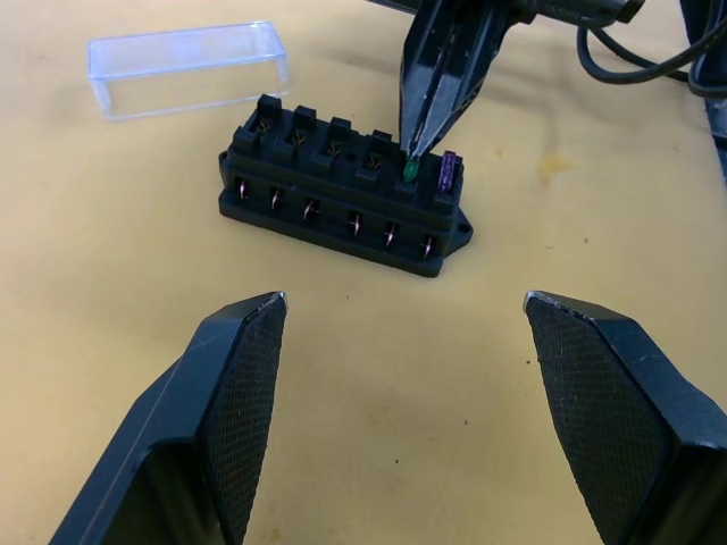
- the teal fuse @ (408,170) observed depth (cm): 17.1
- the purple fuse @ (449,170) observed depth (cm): 16.7
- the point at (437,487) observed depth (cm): 13.5
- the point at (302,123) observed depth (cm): 18.1
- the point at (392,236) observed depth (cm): 17.7
